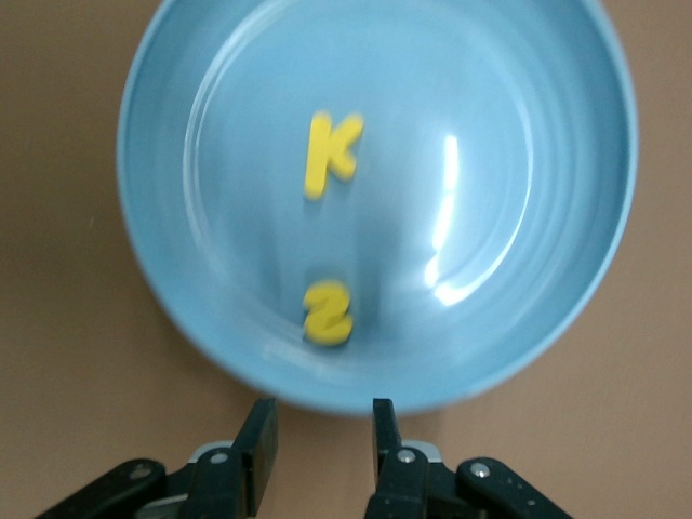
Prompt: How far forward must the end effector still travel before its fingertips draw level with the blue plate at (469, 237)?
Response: Estimated 21mm.

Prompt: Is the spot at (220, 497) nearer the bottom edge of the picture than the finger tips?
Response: Yes.

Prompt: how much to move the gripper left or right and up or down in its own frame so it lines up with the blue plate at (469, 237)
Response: It's 62mm right and 72mm up in the gripper's frame.

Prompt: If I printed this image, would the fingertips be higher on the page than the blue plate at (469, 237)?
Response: No.

